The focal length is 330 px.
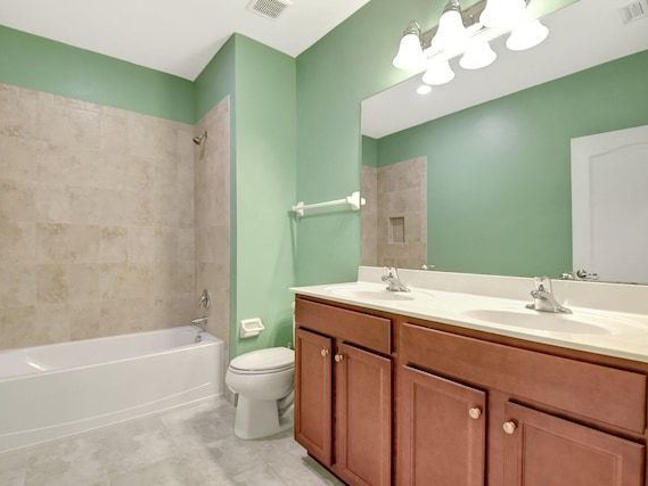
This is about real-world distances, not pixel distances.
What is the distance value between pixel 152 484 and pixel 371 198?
182 centimetres

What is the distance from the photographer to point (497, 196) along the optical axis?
1.46 meters

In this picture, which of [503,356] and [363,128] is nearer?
[503,356]

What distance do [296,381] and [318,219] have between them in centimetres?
109

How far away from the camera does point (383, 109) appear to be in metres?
1.88

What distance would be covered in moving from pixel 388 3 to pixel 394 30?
0.55 ft

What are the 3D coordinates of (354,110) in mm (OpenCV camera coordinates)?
(190, -826, 2043)

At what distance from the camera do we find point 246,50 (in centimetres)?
225

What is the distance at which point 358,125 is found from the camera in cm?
202

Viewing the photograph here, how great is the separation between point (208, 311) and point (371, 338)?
5.62 feet

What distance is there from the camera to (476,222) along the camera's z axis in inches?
60.4

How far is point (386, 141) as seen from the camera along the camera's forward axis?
189 cm

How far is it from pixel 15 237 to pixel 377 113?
2.53m

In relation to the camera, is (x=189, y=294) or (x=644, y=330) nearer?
(x=644, y=330)

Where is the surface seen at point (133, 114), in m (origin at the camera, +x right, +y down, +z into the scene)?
(-1.55, -1.04, 2.62)

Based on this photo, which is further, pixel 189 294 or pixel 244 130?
pixel 189 294

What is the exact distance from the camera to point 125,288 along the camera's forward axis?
257 cm

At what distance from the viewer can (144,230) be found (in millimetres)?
2658

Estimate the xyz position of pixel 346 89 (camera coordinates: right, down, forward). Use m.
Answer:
(0.14, -0.99, 2.10)

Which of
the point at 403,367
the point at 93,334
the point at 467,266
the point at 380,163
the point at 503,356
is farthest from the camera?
the point at 93,334

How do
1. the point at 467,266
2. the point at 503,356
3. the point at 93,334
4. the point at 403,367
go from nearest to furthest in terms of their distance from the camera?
the point at 503,356
the point at 403,367
the point at 467,266
the point at 93,334

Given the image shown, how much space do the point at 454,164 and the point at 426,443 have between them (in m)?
1.21

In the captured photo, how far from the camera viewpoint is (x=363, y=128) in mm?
1982
